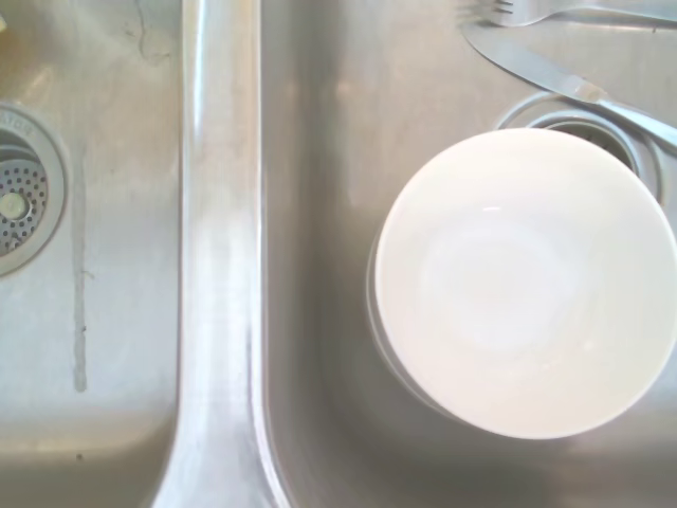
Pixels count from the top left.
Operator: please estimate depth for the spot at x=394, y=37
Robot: 45.4 centimeters
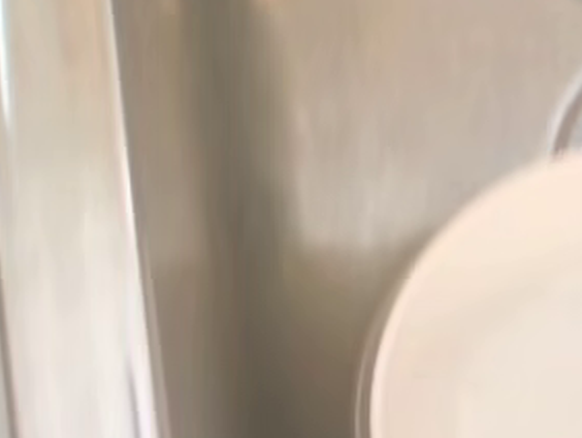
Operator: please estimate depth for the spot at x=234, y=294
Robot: 45.3 centimeters
